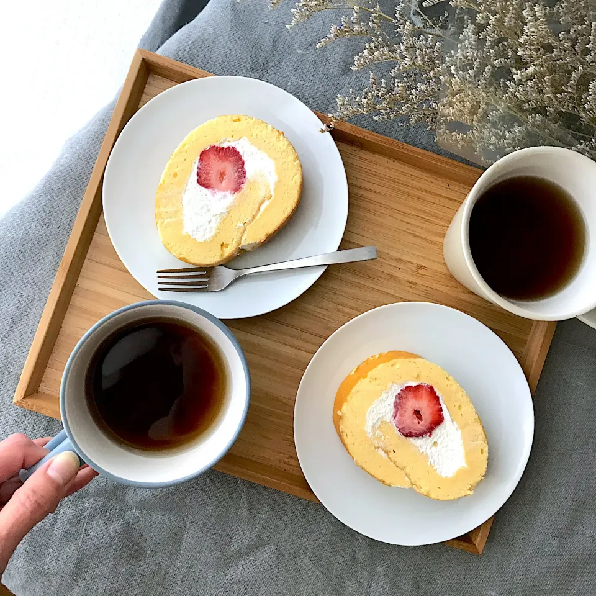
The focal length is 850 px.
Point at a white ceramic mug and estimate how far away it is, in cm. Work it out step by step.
Location: (136, 458)
Edge pixels: (23, 478), (243, 352)
Span in pixels = √((243 - 23)² + (478 - 352)²) = 254 px
Real span ≈ 14.5 cm
Depth = focal length · real span / span in pixels = 850 · 14.5 / 254 = 48.5 cm
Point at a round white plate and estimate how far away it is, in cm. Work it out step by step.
Location: (157, 151)
Edge pixels: (112, 149), (341, 234)
Span in pixels = √((341 - 112)² + (234 - 149)²) = 244 px
Real span ≈ 15.7 cm
Depth = focal length · real span / span in pixels = 850 · 15.7 / 244 = 54.7 cm
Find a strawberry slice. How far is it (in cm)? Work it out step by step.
Location: (417, 410)
Edge pixels: (411, 436), (424, 383)
Span in pixels = √((424 - 411)² + (436 - 383)²) = 55 px
Real span ≈ 3.4 cm
Depth = focal length · real span / span in pixels = 850 · 3.4 / 55 = 52.5 cm
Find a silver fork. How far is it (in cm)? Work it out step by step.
Location: (231, 274)
Edge pixels: (159, 284), (375, 252)
Span in pixels = √((375 - 159)² + (284 - 252)²) = 218 px
Real span ≈ 13.8 cm
Depth = focal length · real span / span in pixels = 850 · 13.8 / 218 = 53.8 cm
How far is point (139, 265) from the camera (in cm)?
53.8
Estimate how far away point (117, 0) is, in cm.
73.8
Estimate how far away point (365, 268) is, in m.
0.56
